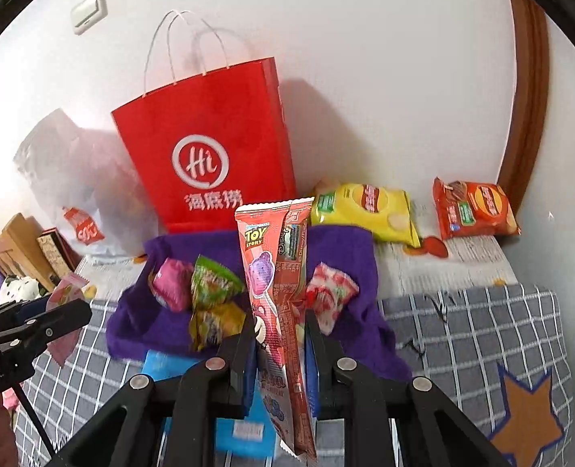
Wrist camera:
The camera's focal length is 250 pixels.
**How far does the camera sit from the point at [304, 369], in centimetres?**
Approximately 9.0 centimetres

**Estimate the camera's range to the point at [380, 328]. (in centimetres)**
Approximately 23.2 centimetres

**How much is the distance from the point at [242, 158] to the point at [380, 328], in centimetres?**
Approximately 26.1 centimetres

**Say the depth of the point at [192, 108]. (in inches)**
Approximately 10.4 inches

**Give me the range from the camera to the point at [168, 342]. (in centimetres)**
Approximately 27.9 centimetres

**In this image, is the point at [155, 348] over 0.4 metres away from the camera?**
No

